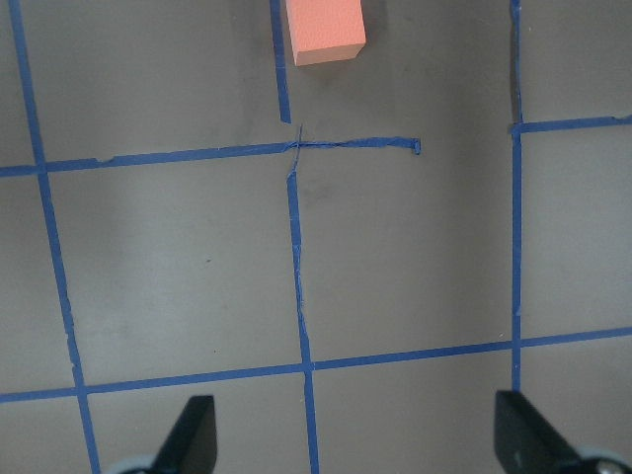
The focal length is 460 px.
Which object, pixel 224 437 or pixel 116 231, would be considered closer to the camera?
pixel 116 231

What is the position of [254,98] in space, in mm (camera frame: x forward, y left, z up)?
(454, 62, 139)

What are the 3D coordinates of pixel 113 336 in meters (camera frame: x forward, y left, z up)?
(0.486, 0.216, -0.103)

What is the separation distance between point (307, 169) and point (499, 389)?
1.097ft

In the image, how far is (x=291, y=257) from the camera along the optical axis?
0.485 m

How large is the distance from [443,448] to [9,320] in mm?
500

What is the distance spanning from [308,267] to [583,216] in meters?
0.304

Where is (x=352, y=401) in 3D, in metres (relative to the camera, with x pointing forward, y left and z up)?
(0.518, -0.040, -0.184)

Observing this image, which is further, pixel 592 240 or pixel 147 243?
pixel 592 240

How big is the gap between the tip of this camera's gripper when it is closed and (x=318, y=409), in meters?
0.382

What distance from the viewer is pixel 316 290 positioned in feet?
1.617

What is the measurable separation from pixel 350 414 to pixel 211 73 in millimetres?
394

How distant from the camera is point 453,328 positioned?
1.677 feet

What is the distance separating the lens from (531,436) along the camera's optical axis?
0.119 m

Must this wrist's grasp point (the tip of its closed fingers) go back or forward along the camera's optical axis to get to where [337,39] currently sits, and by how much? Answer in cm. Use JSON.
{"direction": "forward", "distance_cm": 23.0}

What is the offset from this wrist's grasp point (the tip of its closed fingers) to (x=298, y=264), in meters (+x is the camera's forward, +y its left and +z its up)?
(0.326, 0.032, 0.031)

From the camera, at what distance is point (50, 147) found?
449 mm

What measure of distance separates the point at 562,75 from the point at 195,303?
1.476 feet

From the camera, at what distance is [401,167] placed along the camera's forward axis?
47.6cm

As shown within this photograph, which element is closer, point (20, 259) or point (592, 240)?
point (20, 259)

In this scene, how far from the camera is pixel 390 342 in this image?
509 millimetres

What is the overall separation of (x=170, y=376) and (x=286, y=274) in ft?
0.559

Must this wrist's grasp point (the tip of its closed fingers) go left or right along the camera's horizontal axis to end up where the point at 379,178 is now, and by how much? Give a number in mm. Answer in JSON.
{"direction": "right", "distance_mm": 53}

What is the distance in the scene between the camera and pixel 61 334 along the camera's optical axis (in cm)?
48.1

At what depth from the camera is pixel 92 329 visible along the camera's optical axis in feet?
1.584
